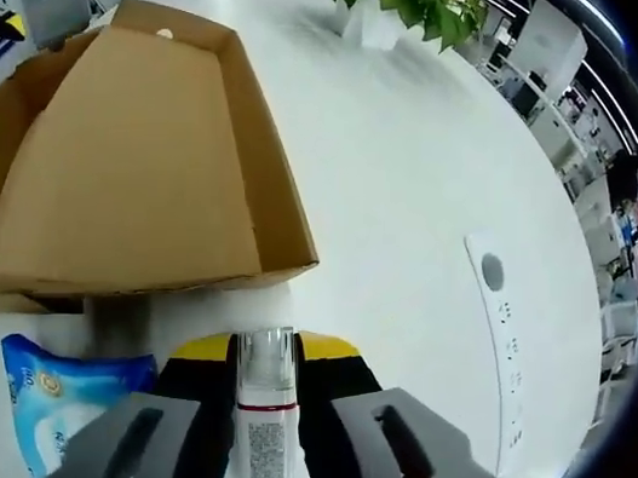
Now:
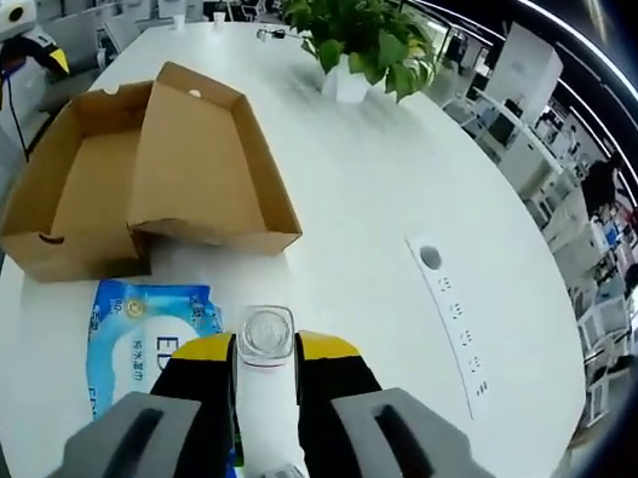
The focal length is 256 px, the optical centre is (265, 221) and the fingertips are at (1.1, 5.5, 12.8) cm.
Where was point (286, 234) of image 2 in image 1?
[294, 268]
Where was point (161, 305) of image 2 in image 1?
[78, 386]
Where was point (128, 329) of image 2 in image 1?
[47, 412]
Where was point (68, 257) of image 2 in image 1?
out of view
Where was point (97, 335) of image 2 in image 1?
[18, 410]
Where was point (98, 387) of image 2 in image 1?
[34, 469]
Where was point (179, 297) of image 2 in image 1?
[102, 376]
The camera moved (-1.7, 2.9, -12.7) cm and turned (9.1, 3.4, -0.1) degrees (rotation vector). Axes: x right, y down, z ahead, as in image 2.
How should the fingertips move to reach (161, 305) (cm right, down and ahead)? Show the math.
In image 1: (78, 386)
Lens distortion: too large to triangulate
Estimated depth ≈ 19.1 cm
Right of the camera ≈ -8.5 cm
Down from the camera ≈ 6.9 cm
From the fingertips = (right, down, depth) − fingertips = (-8.5, 6.9, 19.1) − (1.1, 5.5, 12.8) = (-9.6, 1.4, 6.3) cm
Is that point where the fingertips would close? no
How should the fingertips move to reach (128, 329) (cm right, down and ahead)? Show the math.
In image 1: (47, 412)
Lens distortion: too large to triangulate
Estimated depth ≈ 17.1 cm
Right of the camera ≈ -10.9 cm
Down from the camera ≈ 8.7 cm
From the fingertips = (right, down, depth) − fingertips = (-10.9, 8.7, 17.1) − (1.1, 5.5, 12.8) = (-12.0, 3.2, 4.3) cm
Is that point where the fingertips would close? no
